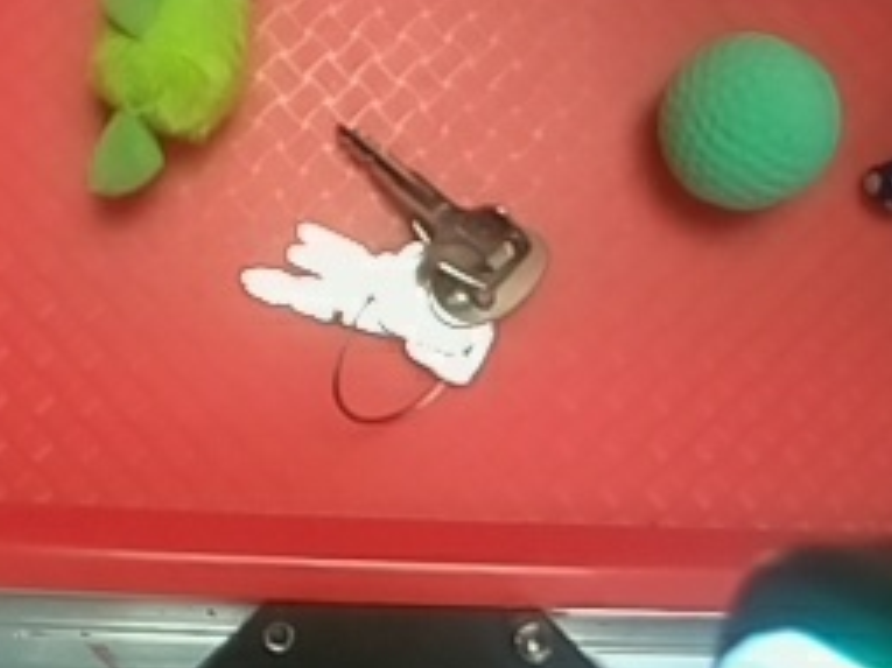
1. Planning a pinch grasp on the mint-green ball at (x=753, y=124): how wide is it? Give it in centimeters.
Approximately 3.9 cm
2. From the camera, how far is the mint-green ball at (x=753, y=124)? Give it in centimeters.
Approximately 25.1 cm
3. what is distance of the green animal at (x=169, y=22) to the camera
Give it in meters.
Approximately 0.247 m
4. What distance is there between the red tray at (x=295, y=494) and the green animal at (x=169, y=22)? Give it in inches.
Approximately 4.5 in
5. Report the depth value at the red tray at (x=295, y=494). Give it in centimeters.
Approximately 27.9 cm
